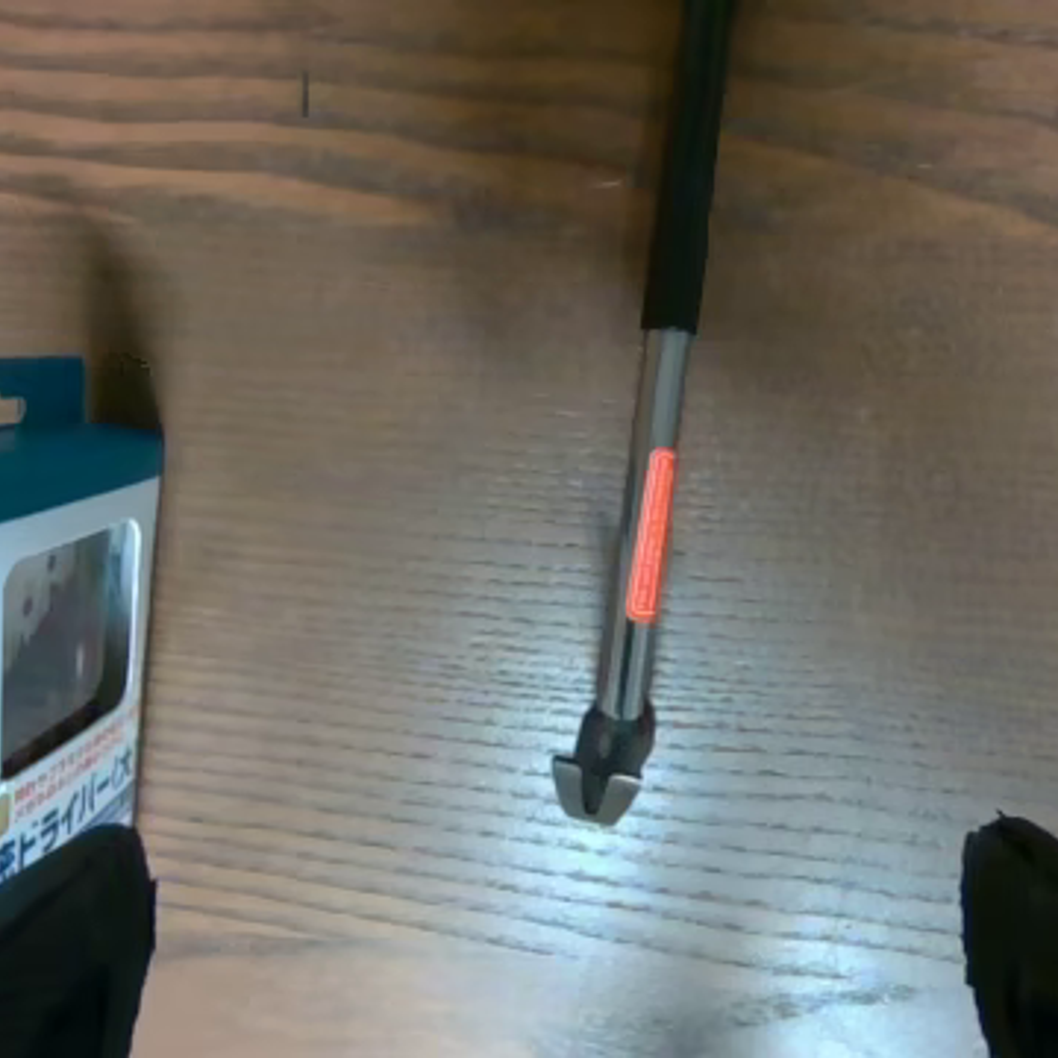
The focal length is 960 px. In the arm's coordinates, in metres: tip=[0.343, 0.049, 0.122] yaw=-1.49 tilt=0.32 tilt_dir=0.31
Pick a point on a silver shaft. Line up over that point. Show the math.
Silver shaft: pixel (627, 656)
Spot straight below the gripper: (618, 621)
Gap right in the picture ≈ 0.001 m
Gap up in the picture ≈ -0.007 m
Picture right, in the arm's axes = (cos(yaw), sin(yaw)) = (cos(-1.49), sin(-1.49)) = (0.081, -0.997)
Picture up, in the arm's axes = (-sin(yaw), cos(yaw)) = (0.997, 0.081)
Move = gap right * picture right + gap up * picture up = 0.001 * (0.081, -0.997) + (-0.007) * (0.997, 0.081) = (-0.007, -0.002) m
New position = tip + move = (0.343, 0.049) + (-0.007, -0.002) = (0.336, 0.047) m
Length of the move = sqrt((-0.007)^2 + (-0.002)^2) = 0.007 m
Lined up already (within 0.02 m)? 0.007 < 0.02, so yes
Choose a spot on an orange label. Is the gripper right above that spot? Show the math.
Orange label: pixel (659, 474)
Spot straight below the gripper: (618, 621)
Gap right in the picture ≈ 0.007 m
Gap up in the picture ≈ 0.030 m
Picture right, in the arm's axes = (cos(yaw), sin(yaw)) = (cos(-1.49), sin(-1.49)) = (0.081, -0.997)
Picture up, in the arm's axes = (-sin(yaw), cos(yaw)) = (0.997, 0.081)
Move = gap right * picture right + gap up * picture up = 0.007 * (0.081, -0.997) + 0.030 * (0.997, 0.081) = (0.030, -0.005) m
New position = tip + move = (0.343, 0.049) + (0.030, -0.005) = (0.373, 0.044) m
Length of the move = sqrt(0.030^2 + (-0.005)^2) = 0.030 m
Lined up (within 0.02 m)? 0.030 >= 0.02, so no
